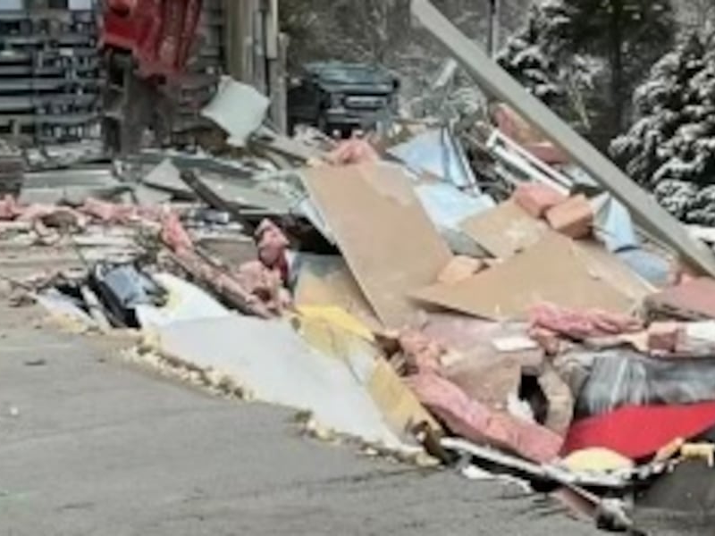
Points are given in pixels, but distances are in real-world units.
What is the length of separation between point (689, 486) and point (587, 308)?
3889mm

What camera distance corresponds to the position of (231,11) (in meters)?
24.1

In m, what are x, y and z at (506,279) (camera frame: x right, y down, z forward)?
(1.02, 0.08, 11.92)

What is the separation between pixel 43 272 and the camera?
1233cm

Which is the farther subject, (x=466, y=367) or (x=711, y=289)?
(x=711, y=289)

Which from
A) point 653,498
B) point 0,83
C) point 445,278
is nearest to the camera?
point 653,498

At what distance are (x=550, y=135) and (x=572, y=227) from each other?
1.46m

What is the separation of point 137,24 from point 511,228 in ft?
22.2

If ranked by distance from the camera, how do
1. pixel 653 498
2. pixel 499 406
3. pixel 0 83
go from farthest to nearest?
pixel 0 83, pixel 499 406, pixel 653 498

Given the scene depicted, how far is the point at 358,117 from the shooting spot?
112 feet

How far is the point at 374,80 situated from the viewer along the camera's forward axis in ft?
118

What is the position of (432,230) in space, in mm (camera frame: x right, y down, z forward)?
(545, -271, 12684)

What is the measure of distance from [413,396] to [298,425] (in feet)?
5.11

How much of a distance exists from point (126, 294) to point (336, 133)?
20102 millimetres

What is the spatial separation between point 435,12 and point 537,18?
17544 millimetres

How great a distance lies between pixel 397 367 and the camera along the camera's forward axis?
994 cm

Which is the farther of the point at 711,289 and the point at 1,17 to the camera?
the point at 1,17

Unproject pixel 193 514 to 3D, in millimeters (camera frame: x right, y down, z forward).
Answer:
(-566, 851, 6033)

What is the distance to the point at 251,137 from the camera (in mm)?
18837

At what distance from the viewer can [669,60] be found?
28017 millimetres

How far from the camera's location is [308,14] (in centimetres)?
4874

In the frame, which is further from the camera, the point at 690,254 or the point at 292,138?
the point at 292,138

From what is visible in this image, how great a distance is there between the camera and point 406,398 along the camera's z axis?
28.6 feet
